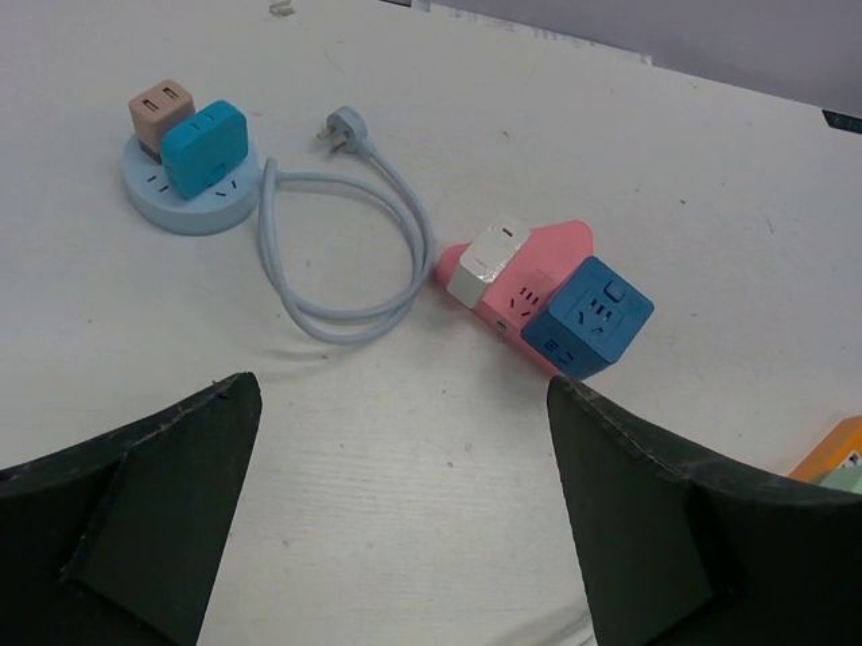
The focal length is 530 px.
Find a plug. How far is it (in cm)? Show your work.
Location: (166, 104)
Endpoints: (138, 140), (179, 83)
Size in the image = sqrt((179 - 138)^2 + (140 - 83)^2) = 70 px
True size: about 5.1 cm
Depth = focal length * true size / size in the image = 530 * 5.1 / 70 = 38.6 cm
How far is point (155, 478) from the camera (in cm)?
9.4
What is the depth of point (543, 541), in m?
0.379
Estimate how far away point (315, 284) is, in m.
0.423
